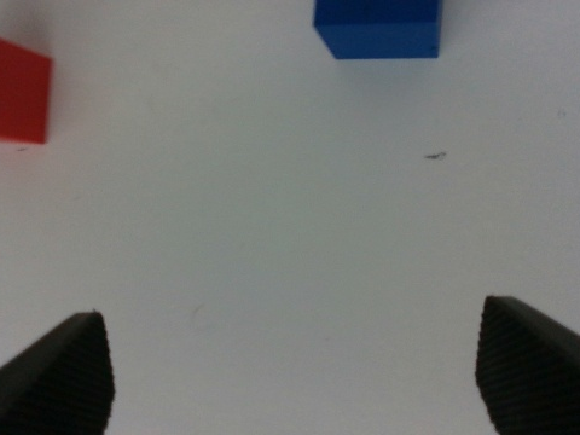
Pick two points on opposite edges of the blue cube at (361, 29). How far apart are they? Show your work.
True size ≈ 5.2 cm
Edge pixels: (315, 29), (440, 29)
Size in pixels = 440 - 315 = 125 px
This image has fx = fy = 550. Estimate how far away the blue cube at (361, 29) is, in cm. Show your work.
Distance = focal length * true size / size in pixels = 550 * 5.2 / 125 = 22.9 cm
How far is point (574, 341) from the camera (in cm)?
9.4
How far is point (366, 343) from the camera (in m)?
0.274
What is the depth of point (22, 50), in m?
0.303
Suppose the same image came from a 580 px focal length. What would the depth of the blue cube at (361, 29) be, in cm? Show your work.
Distance = focal length * true size / size in pixels = 580 * 5.2 / 125 = 24.1 cm
